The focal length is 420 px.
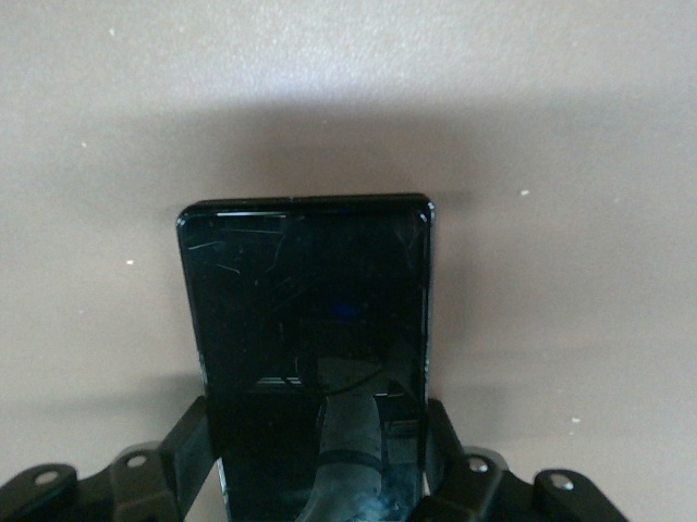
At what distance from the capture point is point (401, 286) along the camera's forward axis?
0.119m

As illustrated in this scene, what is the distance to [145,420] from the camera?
0.499 ft

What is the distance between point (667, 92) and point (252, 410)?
149 millimetres

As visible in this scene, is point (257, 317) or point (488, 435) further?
point (488, 435)

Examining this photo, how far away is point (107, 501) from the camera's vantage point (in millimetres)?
101

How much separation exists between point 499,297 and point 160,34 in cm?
12.1

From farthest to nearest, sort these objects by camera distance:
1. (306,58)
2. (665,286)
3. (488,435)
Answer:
(488,435) > (665,286) > (306,58)

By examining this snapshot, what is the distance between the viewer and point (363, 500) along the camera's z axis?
14.0 centimetres

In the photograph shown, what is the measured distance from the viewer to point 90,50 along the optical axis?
0.359ft

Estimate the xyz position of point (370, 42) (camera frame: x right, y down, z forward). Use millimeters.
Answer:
(5, -57, 108)

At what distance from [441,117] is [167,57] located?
0.074 metres

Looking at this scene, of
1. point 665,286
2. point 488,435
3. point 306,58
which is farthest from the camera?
point 488,435

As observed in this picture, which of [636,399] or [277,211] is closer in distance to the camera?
[277,211]

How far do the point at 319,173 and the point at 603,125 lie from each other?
0.260ft

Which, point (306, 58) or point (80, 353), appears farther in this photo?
point (80, 353)

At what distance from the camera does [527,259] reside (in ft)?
0.420

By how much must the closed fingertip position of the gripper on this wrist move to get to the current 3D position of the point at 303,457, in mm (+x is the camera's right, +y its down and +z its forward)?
(-5, 4, -27)

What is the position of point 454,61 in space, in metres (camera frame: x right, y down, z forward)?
(0.027, -0.052, 0.109)

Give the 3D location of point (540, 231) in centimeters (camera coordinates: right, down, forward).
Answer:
(5.6, -0.9, 12.5)

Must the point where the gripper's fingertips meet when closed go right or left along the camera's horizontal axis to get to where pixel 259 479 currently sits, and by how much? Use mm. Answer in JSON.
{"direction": "left", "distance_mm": 20}

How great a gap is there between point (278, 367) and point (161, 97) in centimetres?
8.3

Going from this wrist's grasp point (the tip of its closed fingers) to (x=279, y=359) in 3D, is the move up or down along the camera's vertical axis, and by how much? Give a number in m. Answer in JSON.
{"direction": "up", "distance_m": 0.030}

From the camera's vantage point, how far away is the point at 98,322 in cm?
13.8

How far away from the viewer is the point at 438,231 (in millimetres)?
126

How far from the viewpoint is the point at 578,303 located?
0.437 feet

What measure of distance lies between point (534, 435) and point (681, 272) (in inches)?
2.89

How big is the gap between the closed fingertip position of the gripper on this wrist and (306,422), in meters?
0.032
